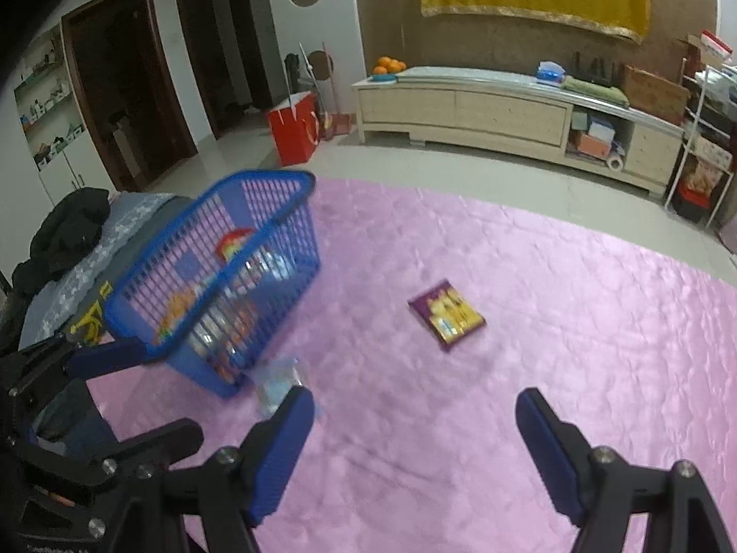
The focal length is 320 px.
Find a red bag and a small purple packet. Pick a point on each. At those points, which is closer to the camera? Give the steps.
Red bag: at (296, 133), depth ≈ 141.2 cm
Small purple packet: at (451, 320), depth ≈ 31.6 cm
Comparison: 31.6 < 141.2
Answer: small purple packet
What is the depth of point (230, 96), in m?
2.765
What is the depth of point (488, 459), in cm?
23.5
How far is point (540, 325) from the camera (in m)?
0.312
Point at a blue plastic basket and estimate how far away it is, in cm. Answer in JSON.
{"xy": [238, 301], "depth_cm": 25.2}
